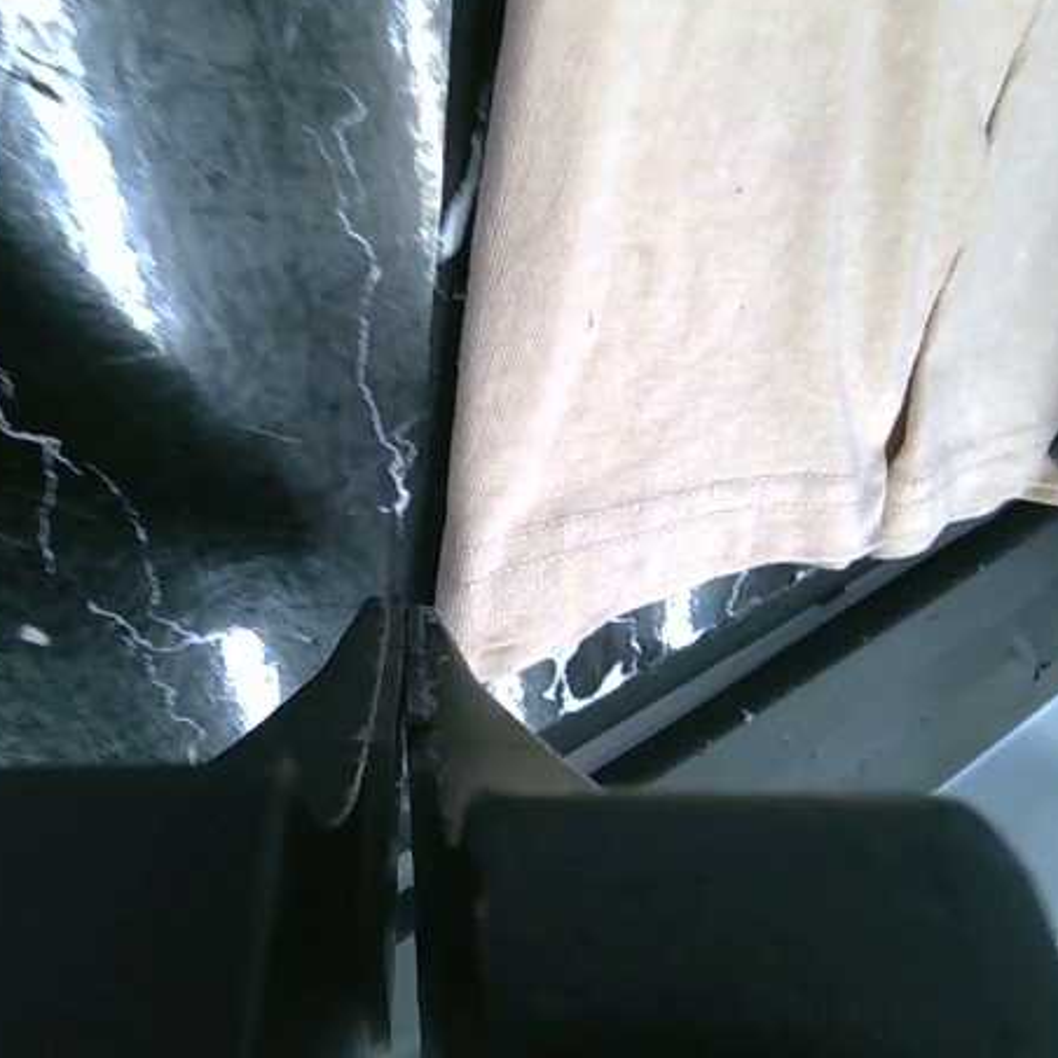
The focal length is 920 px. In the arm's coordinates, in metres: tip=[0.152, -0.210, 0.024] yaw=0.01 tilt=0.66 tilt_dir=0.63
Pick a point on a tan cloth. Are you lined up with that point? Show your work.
Tan cloth: pixel (818, 249)
Spot straight below the gripper: (356, 574)
Offset right in the picture ≈ 0.102 m
Offset up in the picture ≈ 0.047 m
Picture right, in the arm's axes = (cos(yaw), sin(yaw)) = (cos(0.01), sin(0.01)) = (1.000, 0.010)
Picture up, in the arm's axes = (-sin(yaw), cos(yaw)) = (-0.010, 1.000)
Move = offset right · picture right + offset up · picture up = 0.102 · (1.000, 0.010) + 0.047 · (-0.010, 1.000) = (0.102, 0.048) m
Target = tip + move = (0.152, -0.210) + (0.102, 0.048) = (0.254, -0.162) m
Length of the move = √(0.102² + 0.048²) = 0.113 m
Lined up (within 0.02 m)? 0.113 ≥ 0.02, so no
